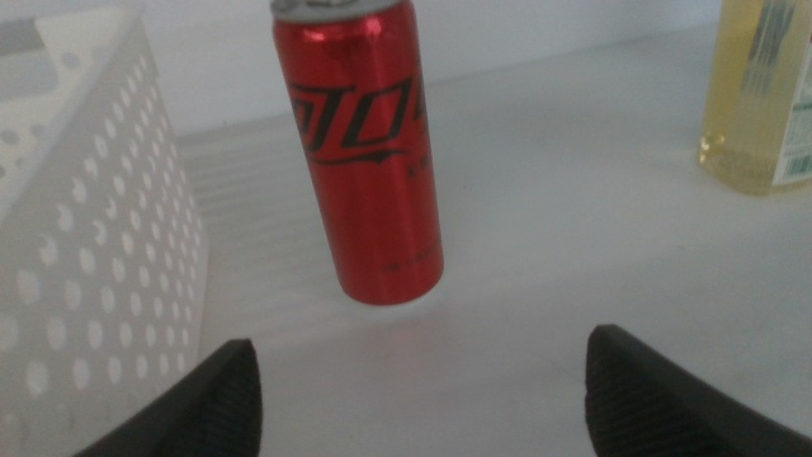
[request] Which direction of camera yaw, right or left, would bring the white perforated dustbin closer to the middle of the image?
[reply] left
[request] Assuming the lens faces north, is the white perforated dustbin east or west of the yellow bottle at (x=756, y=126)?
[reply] west
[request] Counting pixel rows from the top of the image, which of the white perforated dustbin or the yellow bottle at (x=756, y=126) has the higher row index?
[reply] the white perforated dustbin
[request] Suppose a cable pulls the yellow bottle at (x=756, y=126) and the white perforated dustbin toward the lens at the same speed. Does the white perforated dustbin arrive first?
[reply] yes
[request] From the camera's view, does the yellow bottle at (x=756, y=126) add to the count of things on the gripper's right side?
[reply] yes
